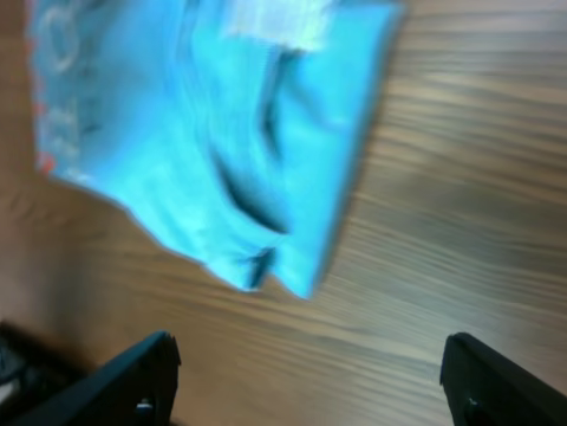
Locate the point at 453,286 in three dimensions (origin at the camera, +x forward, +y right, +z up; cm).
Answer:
(21.4, 9.8, -4.3)

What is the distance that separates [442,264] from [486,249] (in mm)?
26

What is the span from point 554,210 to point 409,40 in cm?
11.0

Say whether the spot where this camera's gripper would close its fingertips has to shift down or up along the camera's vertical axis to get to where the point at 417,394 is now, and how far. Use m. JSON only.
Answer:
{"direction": "down", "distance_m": 0.086}

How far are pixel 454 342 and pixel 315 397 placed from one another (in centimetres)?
23.6

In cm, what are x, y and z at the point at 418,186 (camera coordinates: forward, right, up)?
(20.8, 7.5, 1.5)

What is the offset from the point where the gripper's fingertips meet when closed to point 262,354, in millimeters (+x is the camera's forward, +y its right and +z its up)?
(216, -23, -79)

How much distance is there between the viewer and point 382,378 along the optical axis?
258mm

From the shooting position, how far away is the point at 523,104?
17.1cm

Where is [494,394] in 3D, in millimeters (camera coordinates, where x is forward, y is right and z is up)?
(68, 39, -34)

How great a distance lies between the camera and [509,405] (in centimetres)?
6.3

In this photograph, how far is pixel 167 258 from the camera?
0.336 m

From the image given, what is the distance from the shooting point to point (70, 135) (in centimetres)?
28.0

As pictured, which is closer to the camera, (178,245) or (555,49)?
(555,49)

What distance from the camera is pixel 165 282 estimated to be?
1.133ft

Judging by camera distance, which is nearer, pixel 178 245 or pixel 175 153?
pixel 175 153

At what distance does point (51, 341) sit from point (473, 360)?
0.552 metres

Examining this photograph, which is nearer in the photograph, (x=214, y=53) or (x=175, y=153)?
(x=214, y=53)

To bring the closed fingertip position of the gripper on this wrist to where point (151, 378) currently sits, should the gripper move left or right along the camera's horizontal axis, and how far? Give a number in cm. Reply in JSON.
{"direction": "left", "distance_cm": 3.4}

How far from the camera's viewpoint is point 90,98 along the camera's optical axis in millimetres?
257

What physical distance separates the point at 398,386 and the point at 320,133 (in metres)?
0.177

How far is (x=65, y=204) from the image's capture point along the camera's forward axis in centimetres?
39.0

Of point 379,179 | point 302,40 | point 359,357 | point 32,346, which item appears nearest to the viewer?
point 302,40

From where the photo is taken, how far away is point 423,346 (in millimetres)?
235

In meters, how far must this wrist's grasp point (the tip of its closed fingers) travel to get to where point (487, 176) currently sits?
0.145

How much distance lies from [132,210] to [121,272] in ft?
0.419

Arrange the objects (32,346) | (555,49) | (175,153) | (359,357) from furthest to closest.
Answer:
(32,346)
(359,357)
(175,153)
(555,49)
